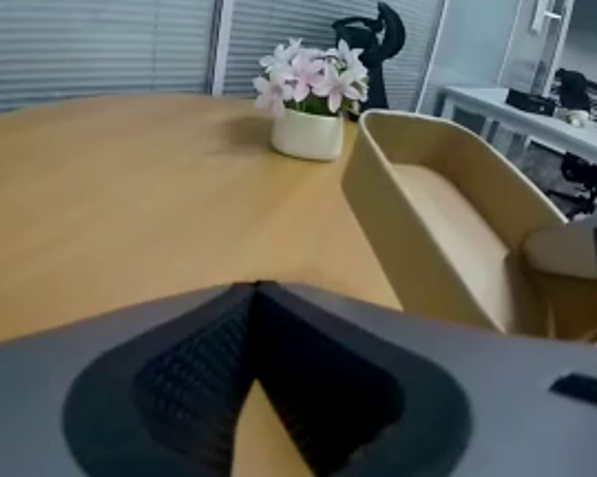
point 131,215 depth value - 0.326 m
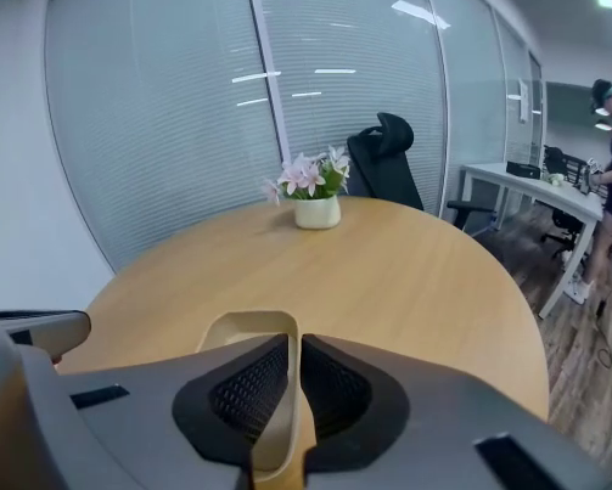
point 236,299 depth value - 0.283 m
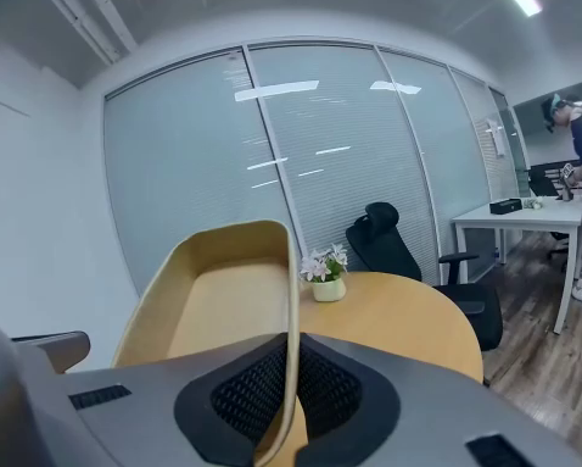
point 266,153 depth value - 0.990 m
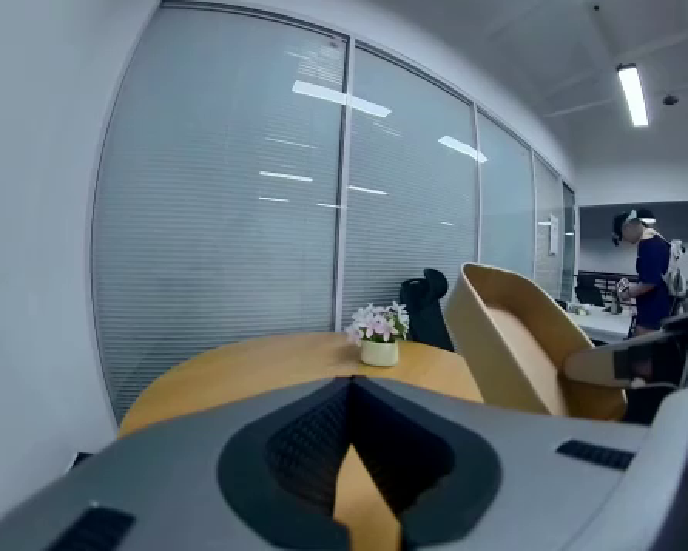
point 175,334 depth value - 0.794 m
